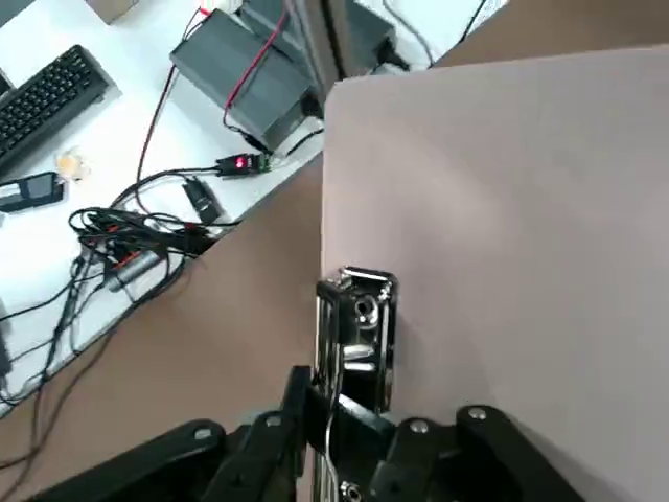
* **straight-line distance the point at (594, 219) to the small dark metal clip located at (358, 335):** 69 millimeters
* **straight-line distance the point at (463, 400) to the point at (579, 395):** 30 millimeters
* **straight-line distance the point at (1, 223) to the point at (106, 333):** 310 millimeters
